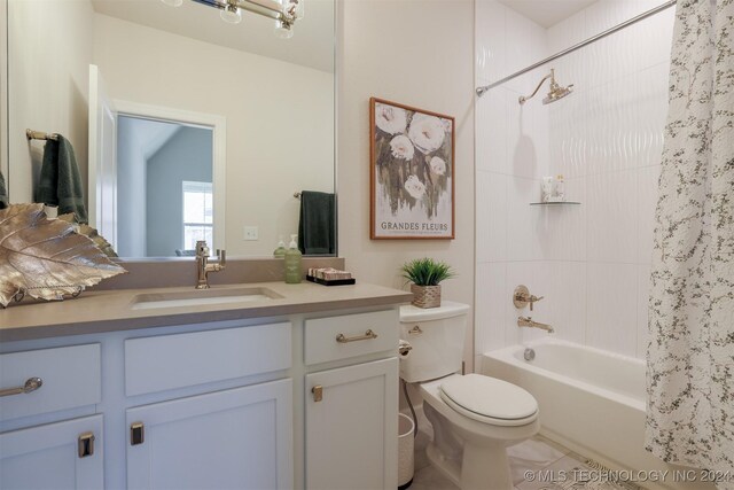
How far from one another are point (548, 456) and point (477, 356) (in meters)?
0.58

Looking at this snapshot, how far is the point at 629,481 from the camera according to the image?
149cm

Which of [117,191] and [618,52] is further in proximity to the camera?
[618,52]

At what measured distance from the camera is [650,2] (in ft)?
6.36

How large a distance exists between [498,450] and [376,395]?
63 centimetres

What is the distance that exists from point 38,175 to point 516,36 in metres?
2.63

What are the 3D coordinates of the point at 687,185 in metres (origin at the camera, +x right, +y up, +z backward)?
(1.13, 0.21, -1.21)

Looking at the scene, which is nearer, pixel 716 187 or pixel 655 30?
pixel 716 187

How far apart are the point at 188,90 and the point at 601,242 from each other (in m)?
2.39

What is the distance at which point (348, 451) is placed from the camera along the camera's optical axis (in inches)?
41.3

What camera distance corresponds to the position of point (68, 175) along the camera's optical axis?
3.69ft

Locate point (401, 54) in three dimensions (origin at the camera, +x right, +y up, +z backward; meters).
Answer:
(0.18, 0.99, -1.79)

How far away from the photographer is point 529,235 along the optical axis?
91.4 inches

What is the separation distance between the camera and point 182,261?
129cm

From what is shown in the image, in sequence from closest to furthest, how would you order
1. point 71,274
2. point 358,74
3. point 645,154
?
point 71,274, point 358,74, point 645,154

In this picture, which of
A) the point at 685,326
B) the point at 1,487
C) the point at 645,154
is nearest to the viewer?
the point at 1,487

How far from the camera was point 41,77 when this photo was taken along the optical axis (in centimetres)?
111

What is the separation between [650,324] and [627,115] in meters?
1.37

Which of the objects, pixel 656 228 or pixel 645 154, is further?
pixel 645 154

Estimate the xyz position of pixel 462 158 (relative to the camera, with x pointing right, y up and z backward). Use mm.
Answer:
(562, 505, -2014)

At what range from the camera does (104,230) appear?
1.22 m

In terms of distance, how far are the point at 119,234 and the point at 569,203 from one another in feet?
8.11

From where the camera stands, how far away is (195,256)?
1.31 meters
